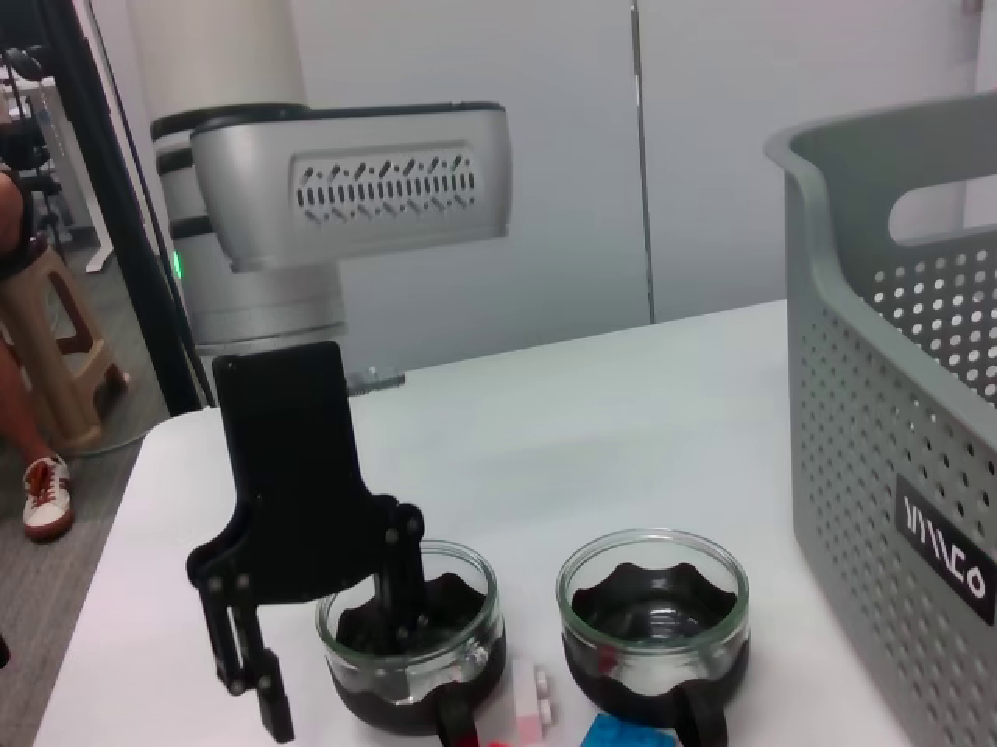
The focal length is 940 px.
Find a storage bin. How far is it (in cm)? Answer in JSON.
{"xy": [888, 391], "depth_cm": 30.6}
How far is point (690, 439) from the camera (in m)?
0.55
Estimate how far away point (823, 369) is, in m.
0.36
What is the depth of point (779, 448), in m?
0.53
